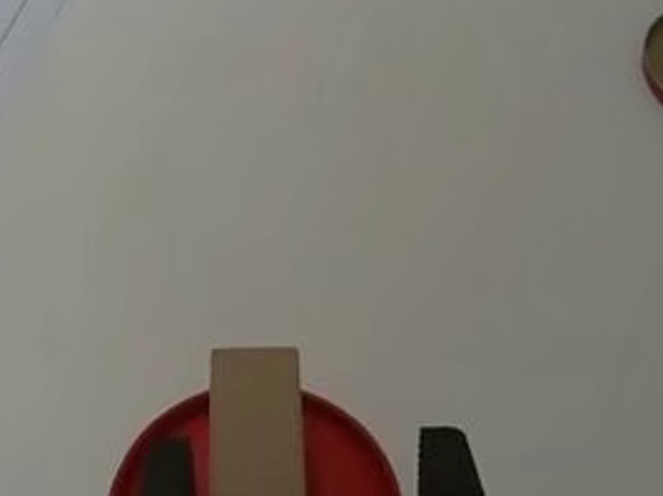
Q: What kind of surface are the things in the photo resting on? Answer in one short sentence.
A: They are on a plain, pale greyish-white surface.
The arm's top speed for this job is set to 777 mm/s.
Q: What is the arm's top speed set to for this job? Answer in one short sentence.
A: The arm's top speed is set to 777 mm/s.
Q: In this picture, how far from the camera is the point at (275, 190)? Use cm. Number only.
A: 28.6
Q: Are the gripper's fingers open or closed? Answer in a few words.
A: They are open.
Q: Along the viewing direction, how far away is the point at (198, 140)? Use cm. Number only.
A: 29.4
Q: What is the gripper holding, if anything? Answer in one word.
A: Nothing
